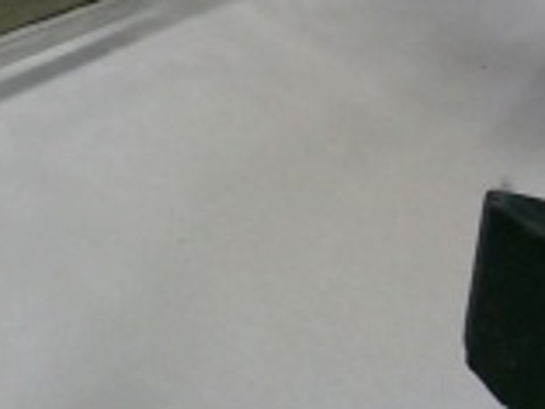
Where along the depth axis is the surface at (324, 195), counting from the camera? Close to 254mm.
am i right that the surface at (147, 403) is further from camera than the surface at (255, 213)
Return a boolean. false
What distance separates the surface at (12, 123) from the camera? 222mm or so.
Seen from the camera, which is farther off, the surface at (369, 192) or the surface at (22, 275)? The surface at (369, 192), I'd say.
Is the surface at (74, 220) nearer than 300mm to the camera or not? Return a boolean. true
